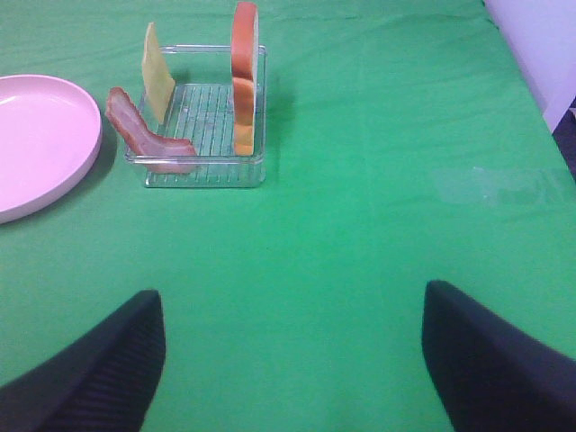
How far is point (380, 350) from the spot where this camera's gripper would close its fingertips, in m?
0.26

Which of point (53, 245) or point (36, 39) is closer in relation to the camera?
point (53, 245)

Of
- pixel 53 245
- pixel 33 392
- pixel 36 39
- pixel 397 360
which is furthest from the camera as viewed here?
pixel 36 39

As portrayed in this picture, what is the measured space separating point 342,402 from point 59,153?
1.205 feet

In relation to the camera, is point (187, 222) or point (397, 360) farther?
point (187, 222)

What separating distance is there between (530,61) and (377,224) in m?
0.37

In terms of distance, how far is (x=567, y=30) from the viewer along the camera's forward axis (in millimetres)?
546

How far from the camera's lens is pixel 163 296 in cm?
38.5

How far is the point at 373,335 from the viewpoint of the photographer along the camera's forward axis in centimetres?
36.5

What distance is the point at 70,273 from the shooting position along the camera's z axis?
1.306ft

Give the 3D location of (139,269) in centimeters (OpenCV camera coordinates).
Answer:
(-13.1, 6.2, 40.1)

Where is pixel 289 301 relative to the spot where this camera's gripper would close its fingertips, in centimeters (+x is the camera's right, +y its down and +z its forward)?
(0.1, 5.6, 26.2)

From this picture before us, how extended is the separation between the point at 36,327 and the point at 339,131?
35.3 cm

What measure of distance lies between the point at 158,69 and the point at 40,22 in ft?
0.90

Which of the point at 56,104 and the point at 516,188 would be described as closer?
the point at 516,188

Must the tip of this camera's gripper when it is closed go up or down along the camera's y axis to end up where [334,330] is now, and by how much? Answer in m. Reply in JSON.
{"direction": "down", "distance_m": 0.075}

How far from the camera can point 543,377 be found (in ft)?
0.24

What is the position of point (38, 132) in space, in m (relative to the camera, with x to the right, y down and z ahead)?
(-0.267, -0.072, 0.486)

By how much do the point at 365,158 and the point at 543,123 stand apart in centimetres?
22.3

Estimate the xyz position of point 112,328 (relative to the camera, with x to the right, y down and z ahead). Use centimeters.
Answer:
(-3.6, 2.7, 9.4)

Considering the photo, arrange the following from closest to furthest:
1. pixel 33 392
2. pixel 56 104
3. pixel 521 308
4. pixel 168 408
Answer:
pixel 33 392 < pixel 168 408 < pixel 521 308 < pixel 56 104

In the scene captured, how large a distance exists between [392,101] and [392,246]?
0.21m

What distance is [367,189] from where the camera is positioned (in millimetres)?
464

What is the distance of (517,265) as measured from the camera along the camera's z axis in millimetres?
408

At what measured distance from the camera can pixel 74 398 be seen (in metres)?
0.07

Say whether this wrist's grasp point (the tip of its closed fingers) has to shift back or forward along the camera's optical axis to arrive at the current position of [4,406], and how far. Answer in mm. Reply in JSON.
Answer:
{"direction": "back", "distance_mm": 52}

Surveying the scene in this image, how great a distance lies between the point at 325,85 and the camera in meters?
0.57
